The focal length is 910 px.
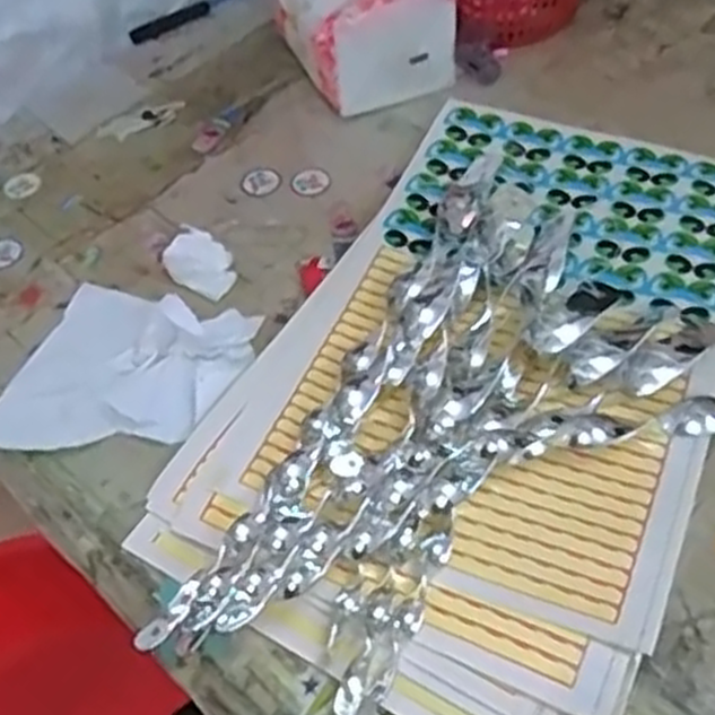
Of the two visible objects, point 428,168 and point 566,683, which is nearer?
point 566,683

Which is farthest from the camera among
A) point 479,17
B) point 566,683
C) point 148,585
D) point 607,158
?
point 479,17

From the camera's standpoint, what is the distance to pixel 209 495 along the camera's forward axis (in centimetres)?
46.1

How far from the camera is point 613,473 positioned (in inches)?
17.47

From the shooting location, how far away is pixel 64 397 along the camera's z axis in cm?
50.8

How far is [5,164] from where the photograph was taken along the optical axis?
0.655 metres

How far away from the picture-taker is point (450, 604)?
0.412 meters

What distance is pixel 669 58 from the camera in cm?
66.7

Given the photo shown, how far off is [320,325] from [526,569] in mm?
184

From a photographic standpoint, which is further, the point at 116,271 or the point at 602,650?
the point at 116,271

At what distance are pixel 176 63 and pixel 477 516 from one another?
0.467m

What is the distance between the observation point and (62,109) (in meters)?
0.701

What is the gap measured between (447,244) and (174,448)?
7.75 inches

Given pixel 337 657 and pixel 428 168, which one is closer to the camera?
pixel 337 657

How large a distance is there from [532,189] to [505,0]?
0.169 m

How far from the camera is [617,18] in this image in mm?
703

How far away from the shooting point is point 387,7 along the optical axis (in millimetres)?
606

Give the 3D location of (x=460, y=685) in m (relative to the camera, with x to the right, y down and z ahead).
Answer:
(0.045, 0.142, 0.398)

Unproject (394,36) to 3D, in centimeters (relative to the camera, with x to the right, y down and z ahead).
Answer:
(2.6, -22.2, 62.3)

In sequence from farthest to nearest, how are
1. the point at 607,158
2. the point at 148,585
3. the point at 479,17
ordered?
1. the point at 479,17
2. the point at 607,158
3. the point at 148,585

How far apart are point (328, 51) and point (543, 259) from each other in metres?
0.219

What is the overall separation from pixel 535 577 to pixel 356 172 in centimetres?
31.7

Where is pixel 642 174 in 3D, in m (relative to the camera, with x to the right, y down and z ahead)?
(0.180, -0.116, 0.571)
